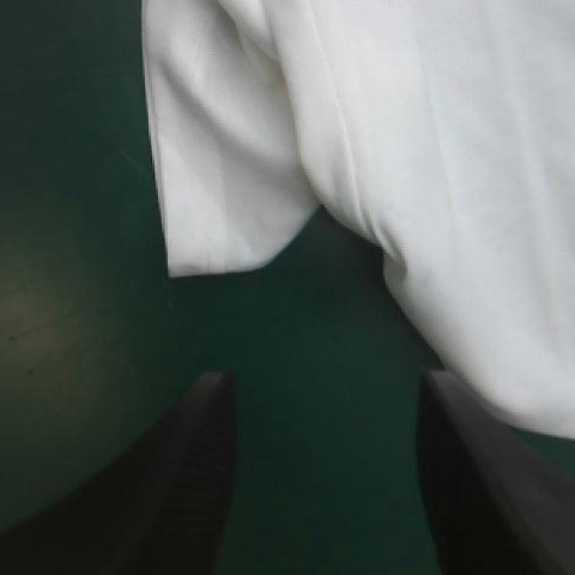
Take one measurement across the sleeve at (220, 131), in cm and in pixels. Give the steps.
True span ≈ 4.9 cm
Edges: (152, 141), (293, 121)
Apparent span = sqrt((293 - 152)^2 + (141 - 121)^2) = 142 px
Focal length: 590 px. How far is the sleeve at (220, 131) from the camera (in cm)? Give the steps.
Depth = focal length * true span / apparent span = 590 * 4.9 / 142 = 20.4 cm
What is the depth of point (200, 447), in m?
0.091
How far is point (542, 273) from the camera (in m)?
0.221
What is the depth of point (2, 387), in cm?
20.9
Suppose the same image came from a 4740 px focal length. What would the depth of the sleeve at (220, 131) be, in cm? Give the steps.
Depth = focal length * true span / apparent span = 4740 * 4.9 / 142 = 163.6 cm
